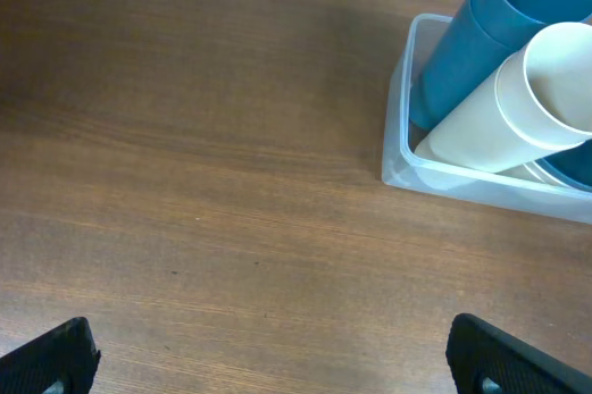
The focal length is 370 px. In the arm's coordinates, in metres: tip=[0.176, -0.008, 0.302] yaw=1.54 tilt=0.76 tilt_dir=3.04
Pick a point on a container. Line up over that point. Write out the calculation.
Container: pixel (409, 172)
Where the gripper would land: (255, 324)
Offset right in the picture ≈ 0.157 m
Offset up in the picture ≈ 0.154 m
Picture right, in the arm's axes = (cos(yaw), sin(yaw)) = (cos(1.54), sin(1.54)) = (0.031, 1.000)
Picture up, in the arm's axes = (-sin(yaw), cos(yaw)) = (-1.000, 0.031)
Move = offset right × picture right + offset up × picture up = 0.157 × (0.031, 1.000) + 0.154 × (-1.000, 0.031) = (-0.149, 0.162) m
Target = tip + move = (0.176, -0.008) + (-0.149, 0.162) = (0.027, 0.154) m
Length of the move = √((-0.149)² + 0.162²) = 0.220 m
Lined up before moving (within 0.02 m)? 0.220 ≥ 0.02, so no
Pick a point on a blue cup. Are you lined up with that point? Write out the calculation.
Blue cup: pixel (495, 24)
Where the gripper would land: (255, 324)
Offset right in the picture ≈ 0.189 m
Offset up in the picture ≈ 0.236 m
Picture right, in the arm's axes = (cos(yaw), sin(yaw)) = (cos(1.54), sin(1.54)) = (0.031, 1.000)
Picture up, in the arm's axes = (-sin(yaw), cos(yaw)) = (-1.000, 0.031)
Move = offset right × picture right + offset up × picture up = 0.189 × (0.031, 1.000) + 0.236 × (-1.000, 0.031) = (-0.230, 0.196) m
Target = tip + move = (0.176, -0.008) + (-0.230, 0.196) = (-0.054, 0.188) m
Length of the move = √((-0.230)² + 0.196²) = 0.302 m
Lined up (within 0.02 m)? 0.302 ≥ 0.02, so no
